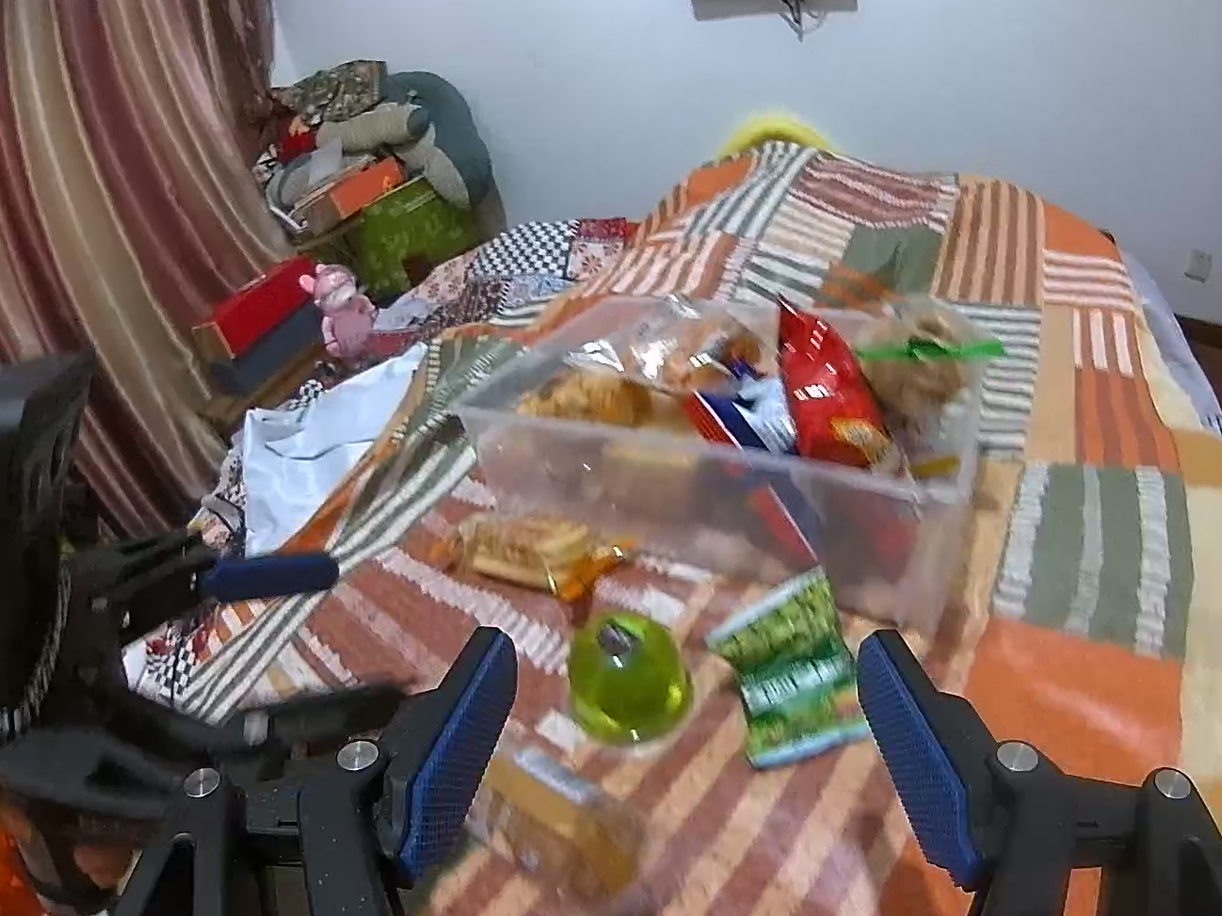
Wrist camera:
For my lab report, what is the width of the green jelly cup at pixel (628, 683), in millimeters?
46 mm
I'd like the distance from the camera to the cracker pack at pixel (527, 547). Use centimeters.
26.8 cm
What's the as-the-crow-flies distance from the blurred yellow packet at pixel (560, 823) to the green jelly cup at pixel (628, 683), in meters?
0.066 m
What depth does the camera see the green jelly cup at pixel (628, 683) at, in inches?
7.9 in
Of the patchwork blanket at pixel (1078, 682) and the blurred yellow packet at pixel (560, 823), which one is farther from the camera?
the patchwork blanket
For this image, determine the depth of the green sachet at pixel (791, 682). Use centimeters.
19.7 cm
